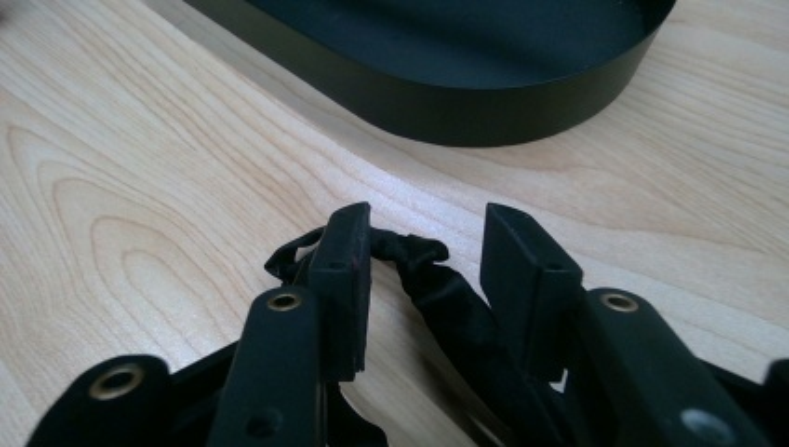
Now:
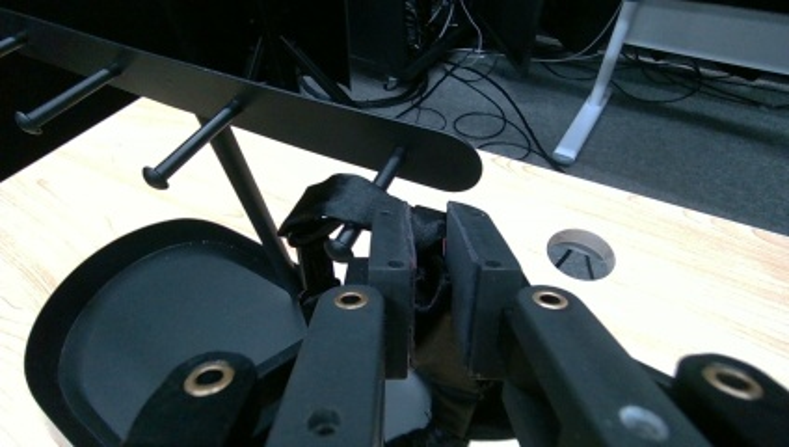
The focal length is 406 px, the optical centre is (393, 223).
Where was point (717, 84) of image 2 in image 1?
out of view
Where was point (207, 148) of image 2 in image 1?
out of view
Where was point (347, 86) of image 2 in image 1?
out of view
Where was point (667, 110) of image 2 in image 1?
out of view
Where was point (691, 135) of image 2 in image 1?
out of view
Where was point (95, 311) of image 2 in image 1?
out of view
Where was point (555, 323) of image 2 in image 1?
on the gripper
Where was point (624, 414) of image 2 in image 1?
on the gripper
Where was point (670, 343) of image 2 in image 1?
out of view
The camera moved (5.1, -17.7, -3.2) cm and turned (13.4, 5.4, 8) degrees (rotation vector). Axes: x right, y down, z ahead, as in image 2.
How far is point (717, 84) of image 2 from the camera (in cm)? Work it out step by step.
Match in image 1: out of view, so can't triangulate
Depth: about 156.3 cm
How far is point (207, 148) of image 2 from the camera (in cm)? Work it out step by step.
Match in image 1: out of view, so can't triangulate
Depth: about 43.9 cm
